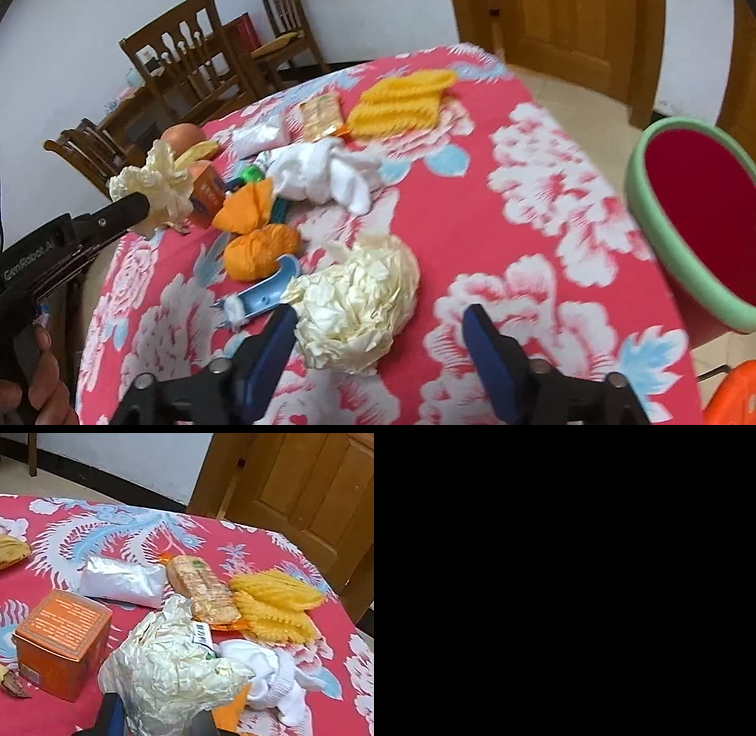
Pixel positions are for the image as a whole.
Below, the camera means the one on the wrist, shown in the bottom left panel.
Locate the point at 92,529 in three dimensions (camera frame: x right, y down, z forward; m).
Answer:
(-0.105, -0.063, 0.366)

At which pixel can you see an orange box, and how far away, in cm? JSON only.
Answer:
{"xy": [62, 645], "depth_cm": 17.6}

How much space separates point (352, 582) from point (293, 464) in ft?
2.17

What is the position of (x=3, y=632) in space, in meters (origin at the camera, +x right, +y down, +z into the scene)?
(-0.134, 0.033, 0.219)

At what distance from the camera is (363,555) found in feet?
4.99

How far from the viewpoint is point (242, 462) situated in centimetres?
176.0

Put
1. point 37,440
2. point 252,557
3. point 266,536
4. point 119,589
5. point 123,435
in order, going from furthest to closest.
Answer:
point 37,440, point 123,435, point 266,536, point 252,557, point 119,589

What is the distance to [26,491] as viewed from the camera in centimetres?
155.4

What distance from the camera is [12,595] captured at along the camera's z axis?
9.84 inches

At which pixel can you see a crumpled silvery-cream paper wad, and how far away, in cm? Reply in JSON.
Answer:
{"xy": [174, 677], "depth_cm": 10.4}

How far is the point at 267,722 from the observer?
232 millimetres

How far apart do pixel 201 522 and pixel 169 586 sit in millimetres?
170

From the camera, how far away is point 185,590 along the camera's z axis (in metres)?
0.31

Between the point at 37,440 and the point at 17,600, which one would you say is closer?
the point at 17,600

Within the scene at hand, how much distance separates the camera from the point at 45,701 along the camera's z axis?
0.622 feet

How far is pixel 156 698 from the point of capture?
4.05 inches

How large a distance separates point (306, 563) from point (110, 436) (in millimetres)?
1416

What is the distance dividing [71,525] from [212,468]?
1.20m

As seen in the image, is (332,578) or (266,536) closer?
(266,536)
